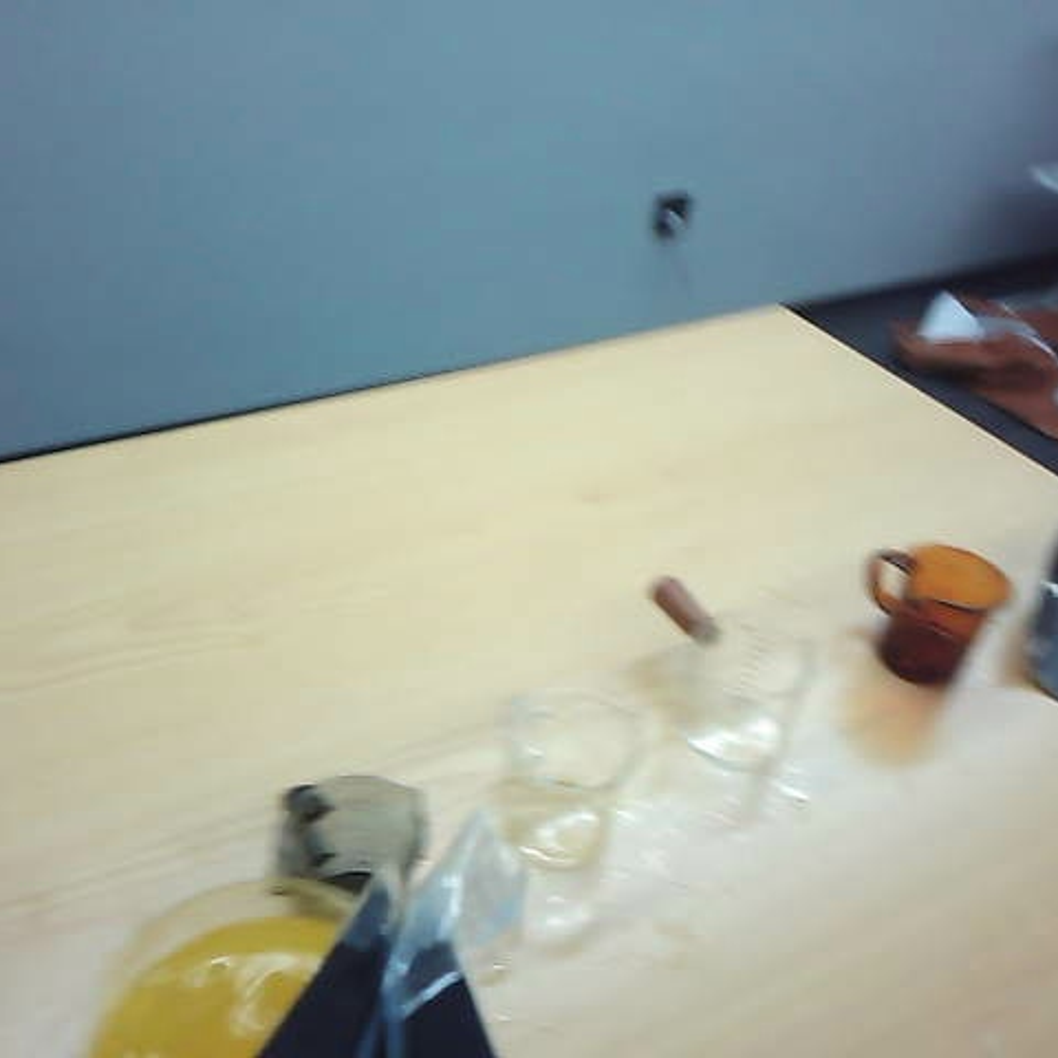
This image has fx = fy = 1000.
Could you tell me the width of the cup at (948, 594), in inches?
Around 2.9 in across.
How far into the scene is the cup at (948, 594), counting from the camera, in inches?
It's 21.5 in away.
